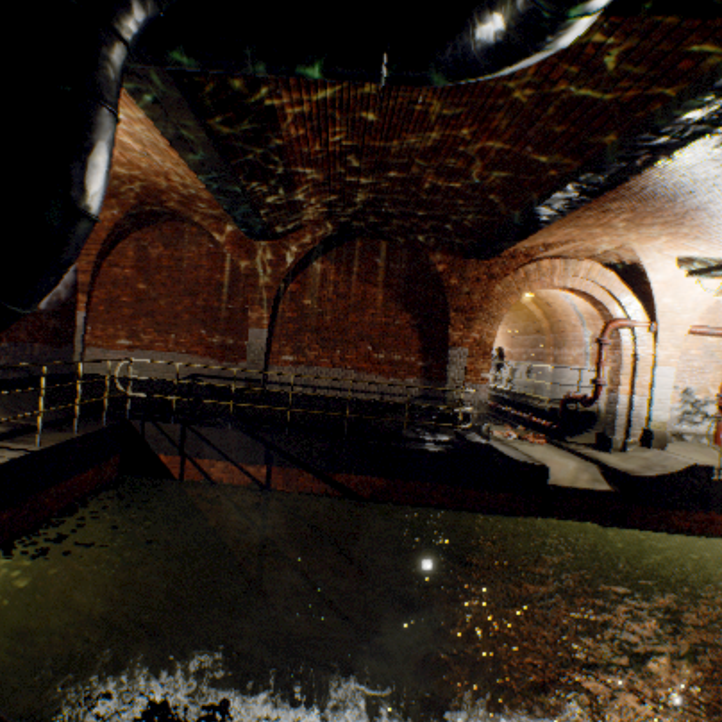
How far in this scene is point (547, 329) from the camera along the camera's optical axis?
21238 mm

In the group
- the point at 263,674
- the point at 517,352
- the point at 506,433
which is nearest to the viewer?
the point at 263,674

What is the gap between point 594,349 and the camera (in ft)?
58.8

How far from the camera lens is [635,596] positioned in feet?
41.5

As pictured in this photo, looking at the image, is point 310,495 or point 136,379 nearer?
point 310,495

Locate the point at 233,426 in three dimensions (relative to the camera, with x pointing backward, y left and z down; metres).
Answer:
(-12.58, 2.90, 1.45)

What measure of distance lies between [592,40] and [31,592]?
1013 centimetres

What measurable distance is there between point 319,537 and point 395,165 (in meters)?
7.80

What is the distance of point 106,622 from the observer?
38.2 feet

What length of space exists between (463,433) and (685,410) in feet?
19.1

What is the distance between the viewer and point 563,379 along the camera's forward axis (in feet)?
66.0

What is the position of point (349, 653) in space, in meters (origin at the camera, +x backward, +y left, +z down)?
(-12.21, 0.30, 6.20)

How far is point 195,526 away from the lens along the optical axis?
12.2m

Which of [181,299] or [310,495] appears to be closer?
[310,495]

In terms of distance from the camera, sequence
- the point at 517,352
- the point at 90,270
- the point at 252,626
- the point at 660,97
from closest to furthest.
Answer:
the point at 660,97 < the point at 252,626 < the point at 90,270 < the point at 517,352

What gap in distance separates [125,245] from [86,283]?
1.37m

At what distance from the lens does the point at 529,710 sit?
11.6m

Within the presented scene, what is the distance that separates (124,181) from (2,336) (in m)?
3.95

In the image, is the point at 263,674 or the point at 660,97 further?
the point at 263,674

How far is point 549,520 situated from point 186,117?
1043cm

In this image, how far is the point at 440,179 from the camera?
8980mm

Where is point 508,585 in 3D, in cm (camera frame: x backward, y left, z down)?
(-1253, -307, 476)

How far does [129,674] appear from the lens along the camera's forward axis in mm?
10871
